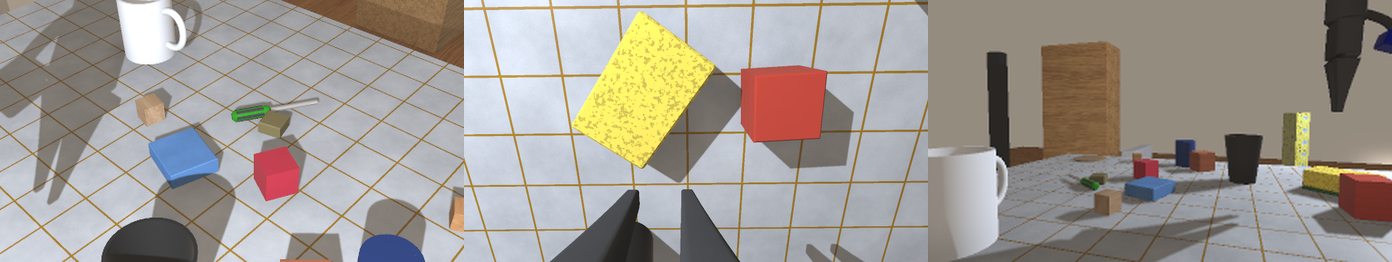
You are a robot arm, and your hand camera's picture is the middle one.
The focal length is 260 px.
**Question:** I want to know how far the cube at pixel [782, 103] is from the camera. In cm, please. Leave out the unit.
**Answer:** 18.8

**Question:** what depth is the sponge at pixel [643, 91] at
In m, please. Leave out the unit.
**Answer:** 0.196

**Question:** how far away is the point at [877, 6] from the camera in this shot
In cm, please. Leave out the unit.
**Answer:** 21.6

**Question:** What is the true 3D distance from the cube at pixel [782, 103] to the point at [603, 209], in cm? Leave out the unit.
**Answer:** 20.7

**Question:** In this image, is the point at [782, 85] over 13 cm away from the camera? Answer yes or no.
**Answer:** Yes

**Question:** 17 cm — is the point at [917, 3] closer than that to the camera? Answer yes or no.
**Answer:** No

